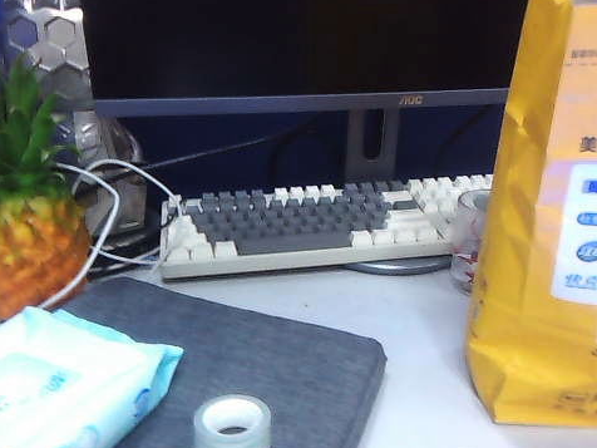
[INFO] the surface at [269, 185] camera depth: 74 cm.
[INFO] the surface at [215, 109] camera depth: 55 cm.
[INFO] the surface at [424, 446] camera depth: 37 cm.
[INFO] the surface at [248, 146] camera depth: 71 cm.
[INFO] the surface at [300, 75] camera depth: 56 cm.
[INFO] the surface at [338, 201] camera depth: 66 cm.
